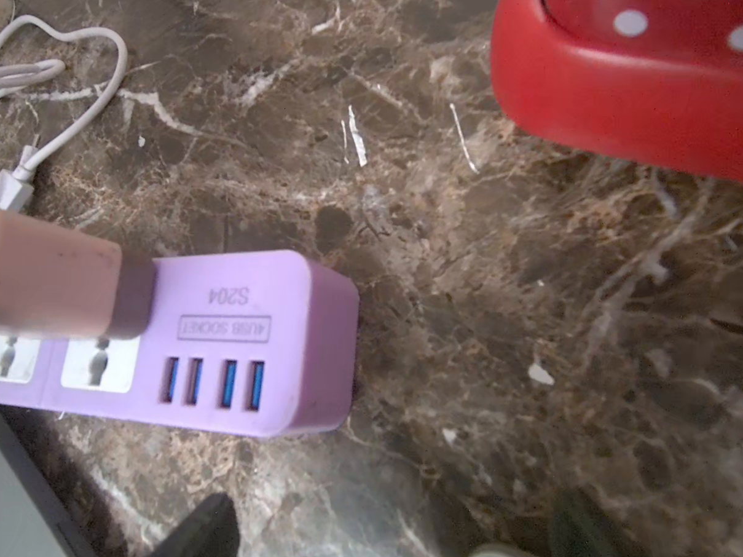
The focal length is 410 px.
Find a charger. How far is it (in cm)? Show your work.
Location: (10, 281)
Edges: (13, 334), (25, 216)
Size in pixels = √((25 - 13)² + (334 - 216)²) = 119 px
True size ≈ 2.8 cm
Distance = focal length · true size / size in pixels = 410 · 2.8 / 119 = 9.6 cm
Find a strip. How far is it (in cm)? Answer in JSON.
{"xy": [163, 346], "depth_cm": 12.8}
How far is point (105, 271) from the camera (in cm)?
11.9
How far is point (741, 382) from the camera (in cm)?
10.2
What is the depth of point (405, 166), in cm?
14.9
